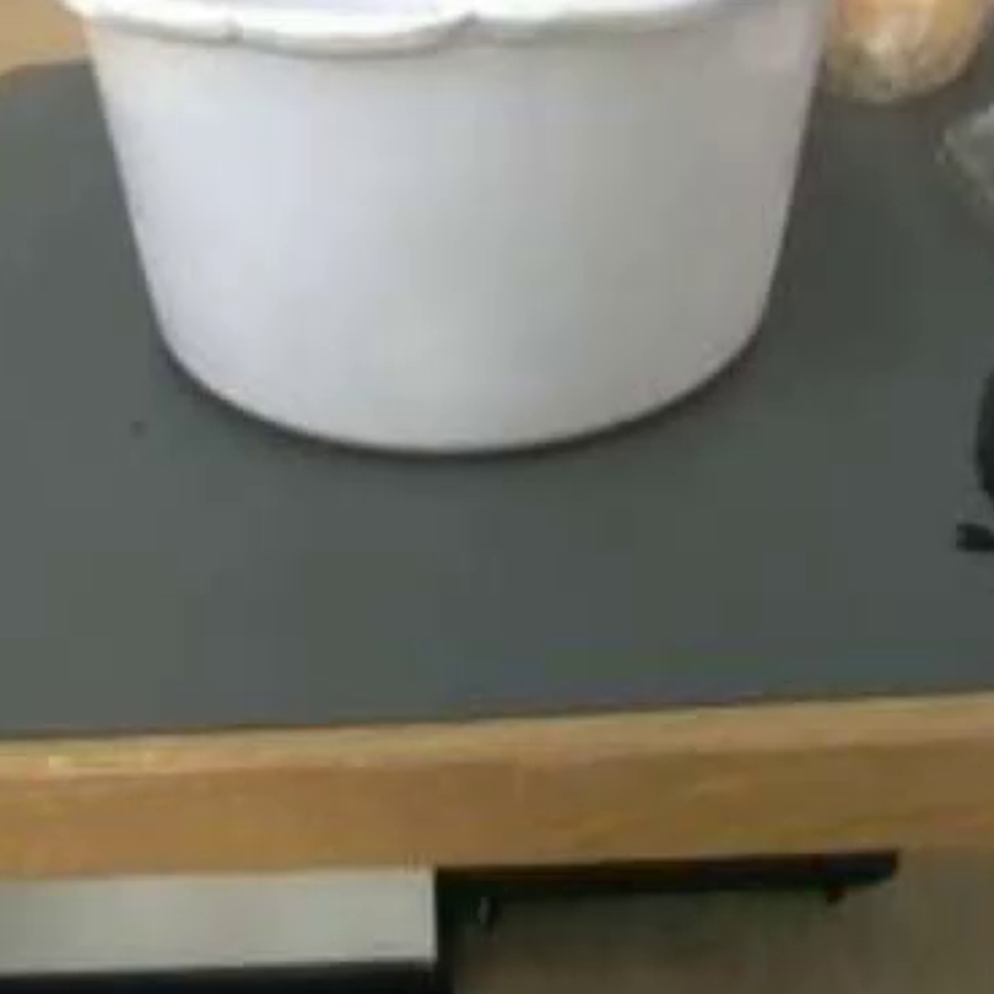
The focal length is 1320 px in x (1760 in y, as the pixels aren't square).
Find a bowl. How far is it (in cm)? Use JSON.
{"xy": [457, 79], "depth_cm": 29.1}
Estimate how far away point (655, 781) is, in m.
0.269
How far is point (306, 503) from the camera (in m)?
0.333
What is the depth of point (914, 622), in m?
0.284
